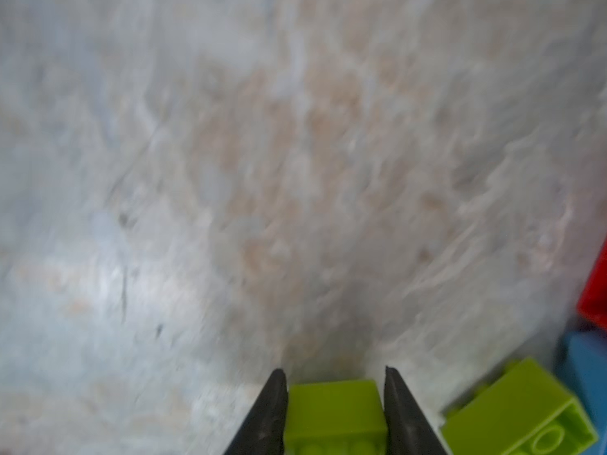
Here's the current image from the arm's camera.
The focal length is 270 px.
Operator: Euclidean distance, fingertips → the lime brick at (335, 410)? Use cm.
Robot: roughly 1.3 centimetres
